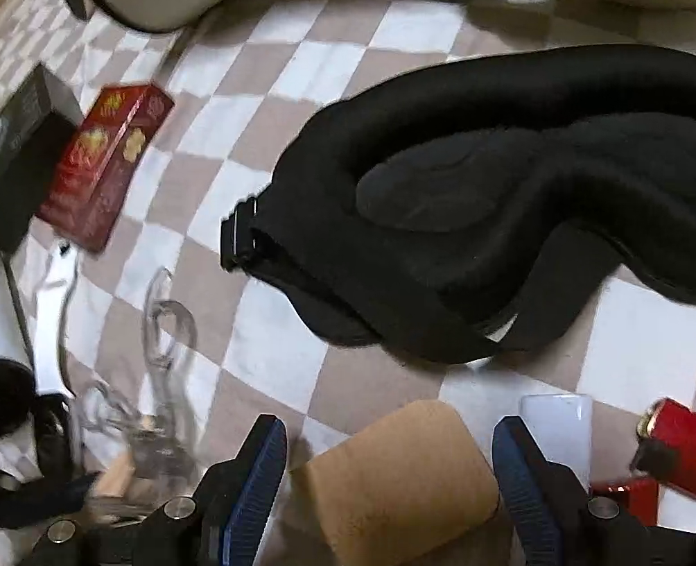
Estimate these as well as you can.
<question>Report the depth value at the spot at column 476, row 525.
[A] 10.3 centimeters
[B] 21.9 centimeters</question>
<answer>[A] 10.3 centimeters</answer>
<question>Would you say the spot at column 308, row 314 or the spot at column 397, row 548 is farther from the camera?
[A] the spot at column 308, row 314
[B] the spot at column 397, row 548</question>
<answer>[A] the spot at column 308, row 314</answer>
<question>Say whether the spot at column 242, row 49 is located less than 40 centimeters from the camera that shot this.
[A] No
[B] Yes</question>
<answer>[B] Yes</answer>
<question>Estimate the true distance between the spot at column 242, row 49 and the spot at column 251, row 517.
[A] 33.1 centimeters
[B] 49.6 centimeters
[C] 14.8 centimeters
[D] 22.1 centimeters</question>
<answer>[D] 22.1 centimeters</answer>
